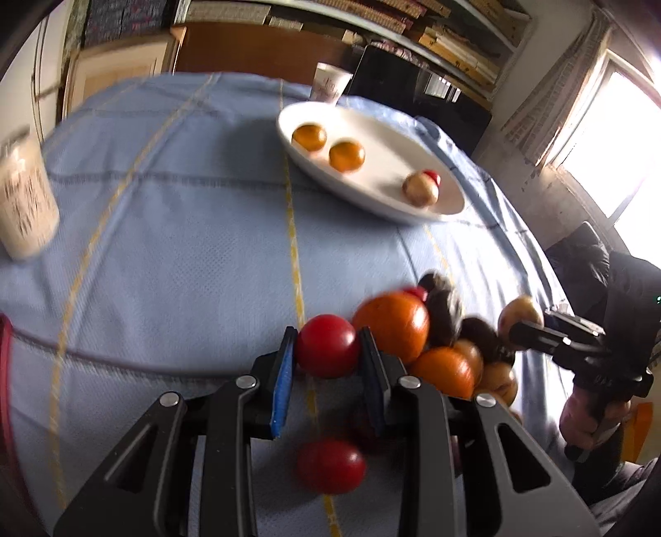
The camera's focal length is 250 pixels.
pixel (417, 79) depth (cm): 99.3
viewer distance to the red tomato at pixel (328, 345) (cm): 10.7
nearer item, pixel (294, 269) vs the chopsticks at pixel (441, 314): Not found.
